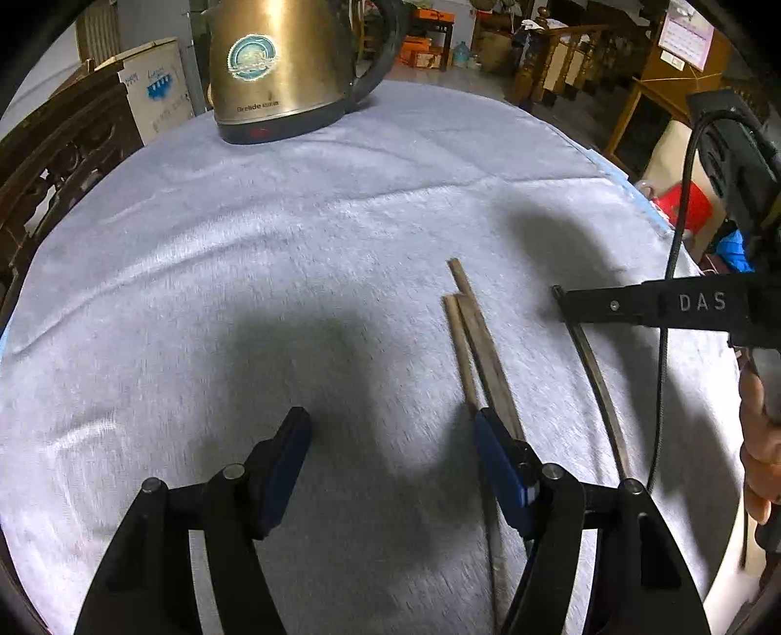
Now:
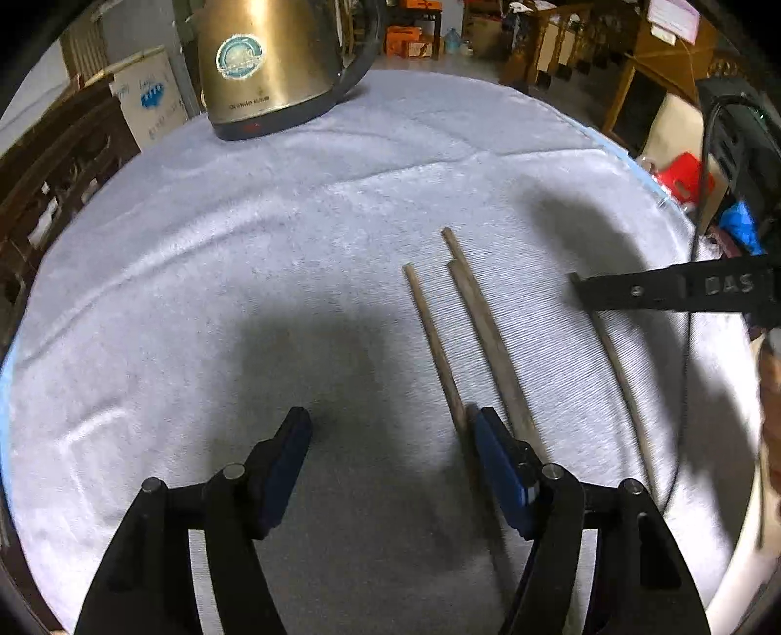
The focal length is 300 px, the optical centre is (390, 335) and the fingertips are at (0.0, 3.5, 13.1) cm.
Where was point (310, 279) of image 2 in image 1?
[312, 303]
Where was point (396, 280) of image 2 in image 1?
[401, 312]
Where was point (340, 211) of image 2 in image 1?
[346, 232]
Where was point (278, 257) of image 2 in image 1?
[281, 276]
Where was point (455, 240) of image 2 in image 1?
[462, 272]
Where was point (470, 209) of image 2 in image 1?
[478, 238]
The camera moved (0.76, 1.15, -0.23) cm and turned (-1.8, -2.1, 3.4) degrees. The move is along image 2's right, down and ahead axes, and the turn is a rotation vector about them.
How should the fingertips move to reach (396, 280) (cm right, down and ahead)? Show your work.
Match in image 1: (401, 312)
Lens distortion: small
Corrected for the turn = (401, 312) rotated by (1.8, 2.1, -3.4) degrees = (410, 302)
Disparity in y = 302 - 280 = 22 px
Pixels from centre = 302 - 335 = -33 px
Depth = (focal length * move down - pixels from centre * move ahead) / disparity = (300 * 1.15 - (-33) * (-0.23)) / 22 = (345 - 7.59) / 22 = 337.41 / 22 = 15.3 cm
Right of the camera = (x - centre x) * depth / focal length = (396 - 390) * 15.3 / 300 = 0.3 cm
Down from the camera = (y - centre y) * depth / focal length = (280 - 335) * 15.3 / 300 = -2.8 cm
Offset = (right, down, depth) - fingertips = (0.3, -2.8, 15.3) - (0.0, 3.5, 13.1) = (0.3, -6.3, 2.2) cm
Would the fingertips close on that exact spot? no
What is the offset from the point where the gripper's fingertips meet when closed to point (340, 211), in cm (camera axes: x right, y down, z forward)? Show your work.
Match in image 1: (346, 232)
Lens distortion: too large to triangulate
Depth by eye: about 18.6 cm
Right of the camera: about -3.3 cm
Down from the camera: about -8.3 cm
Offset = (right, down, depth) - fingertips = (-3.3, -8.3, 18.6) - (0.0, 3.5, 13.1) = (-3.3, -11.8, 5.5) cm
Would the fingertips close on that exact spot? no
